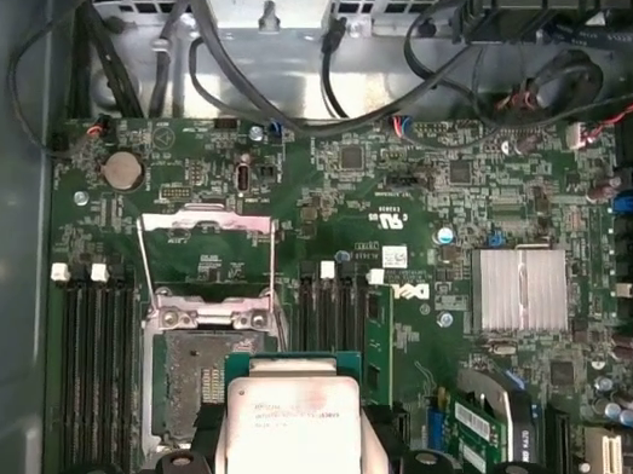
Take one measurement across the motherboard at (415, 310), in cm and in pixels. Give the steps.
Actual size ≈ 30.1 cm
Edge pixels: (49, 300), (617, 316)
Size in pixels = √((617 - 49)² + (316 - 300)²) = 568 px
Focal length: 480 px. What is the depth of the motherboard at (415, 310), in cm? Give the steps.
Distance from the camera = focal length · actual size / size in pixels = 480 · 30.1 / 568 = 25.4 cm
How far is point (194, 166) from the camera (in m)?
0.259
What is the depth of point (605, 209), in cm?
25.4
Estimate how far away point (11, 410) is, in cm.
22.5
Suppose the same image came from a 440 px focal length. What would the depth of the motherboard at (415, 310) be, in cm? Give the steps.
Distance from the camera = focal length · actual size / size in pixels = 440 · 30.1 / 568 = 23.3 cm
